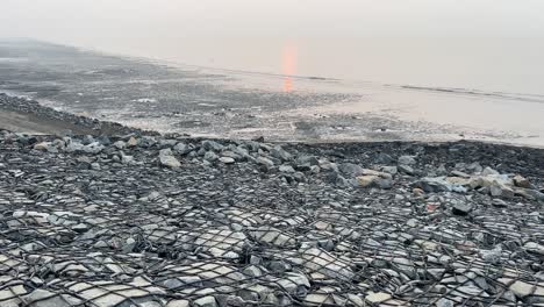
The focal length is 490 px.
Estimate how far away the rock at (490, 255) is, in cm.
694.1
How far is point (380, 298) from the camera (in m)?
5.574
